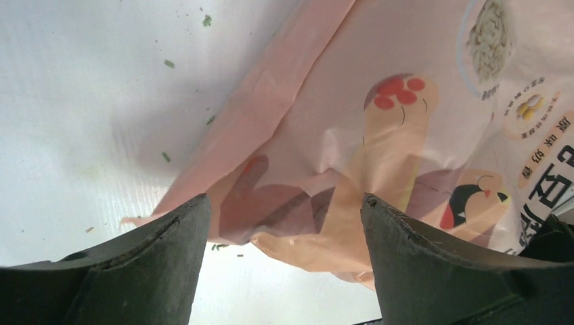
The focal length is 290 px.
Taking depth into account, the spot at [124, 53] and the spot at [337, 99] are 118 mm apart.
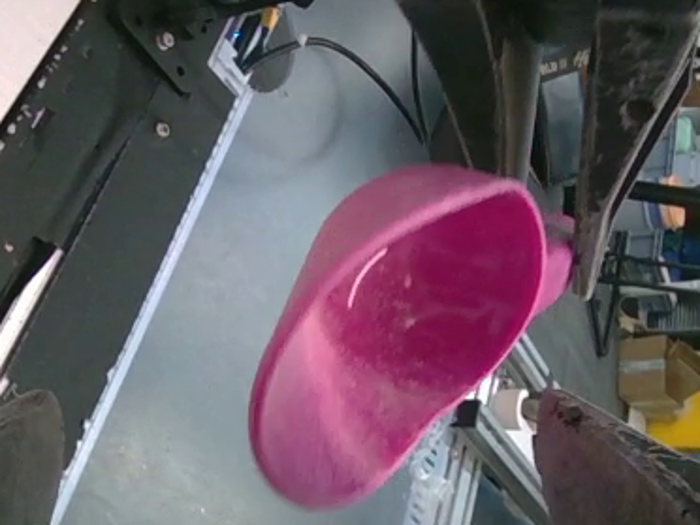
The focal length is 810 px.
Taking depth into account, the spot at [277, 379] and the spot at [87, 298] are 319 mm apart.
